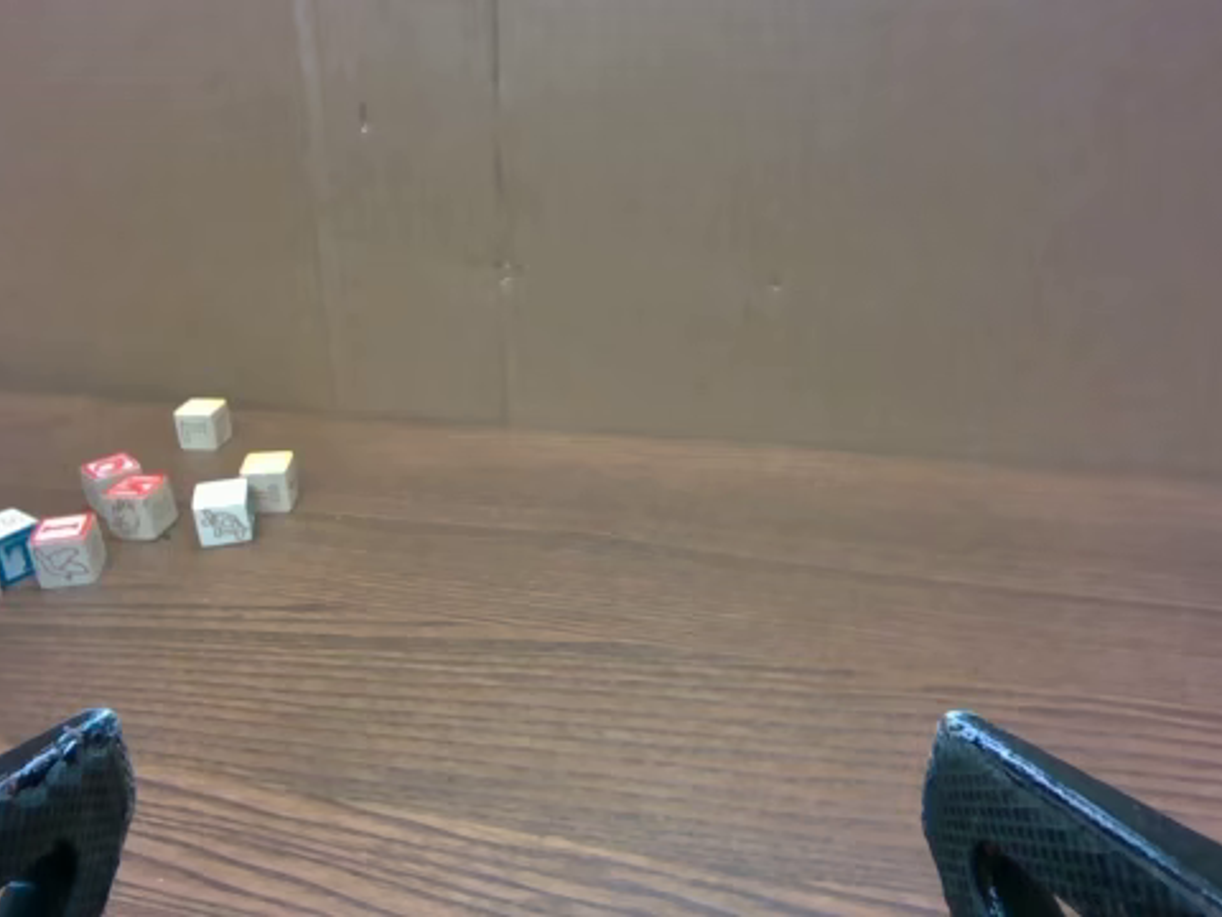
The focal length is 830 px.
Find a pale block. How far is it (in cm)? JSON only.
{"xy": [67, 543], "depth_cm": 45.4}
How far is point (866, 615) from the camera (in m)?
0.421
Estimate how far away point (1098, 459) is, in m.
0.559
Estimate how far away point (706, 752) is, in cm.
34.1
